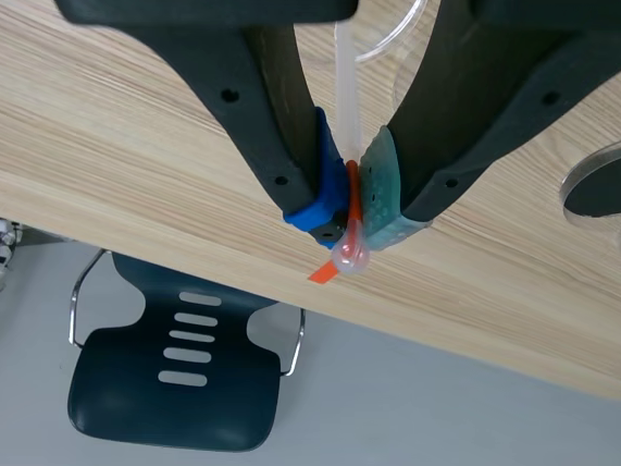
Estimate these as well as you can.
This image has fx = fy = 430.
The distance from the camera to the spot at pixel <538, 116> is 66 millimeters.
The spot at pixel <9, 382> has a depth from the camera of 1118 millimeters.
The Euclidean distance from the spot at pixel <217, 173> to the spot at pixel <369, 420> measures 853 millimeters.
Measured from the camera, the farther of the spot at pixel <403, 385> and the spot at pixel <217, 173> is the spot at pixel <403, 385>.
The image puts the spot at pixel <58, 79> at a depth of 260 millimeters.
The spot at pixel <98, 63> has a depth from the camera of 250 millimeters.
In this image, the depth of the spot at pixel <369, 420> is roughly 990 millimeters.
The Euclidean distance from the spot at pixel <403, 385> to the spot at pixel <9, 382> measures 1037 millimeters.
